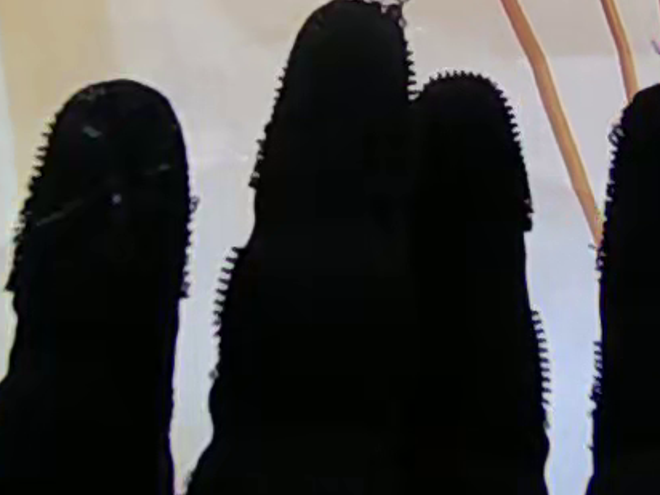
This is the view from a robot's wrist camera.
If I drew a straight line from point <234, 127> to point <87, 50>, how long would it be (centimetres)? ~6.0cm.
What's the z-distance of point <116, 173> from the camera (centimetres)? ~9.2cm.
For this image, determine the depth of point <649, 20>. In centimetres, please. ~46.8cm.
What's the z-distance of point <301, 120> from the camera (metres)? ~0.087m.
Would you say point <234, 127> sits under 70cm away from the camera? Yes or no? Yes.
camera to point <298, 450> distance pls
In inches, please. ~3.1in.
